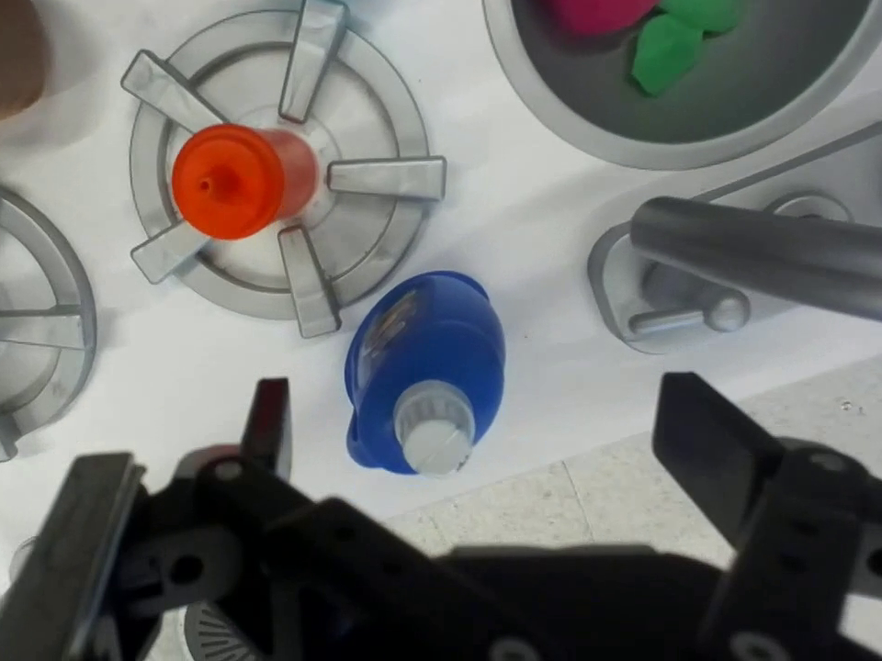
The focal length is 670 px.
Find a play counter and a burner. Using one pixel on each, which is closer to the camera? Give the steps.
Play counter: at (181, 367), depth ≈ 32.2 cm
Burner: at (365, 177), depth ≈ 27.8 cm
Depths: 27.8 < 32.2
Closer: burner
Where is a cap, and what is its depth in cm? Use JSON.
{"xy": [435, 427], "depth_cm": 18.8}
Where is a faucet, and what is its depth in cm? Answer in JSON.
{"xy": [787, 252], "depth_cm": 15.1}
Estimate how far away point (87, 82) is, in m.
0.292
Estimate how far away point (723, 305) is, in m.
0.229
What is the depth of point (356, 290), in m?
0.301
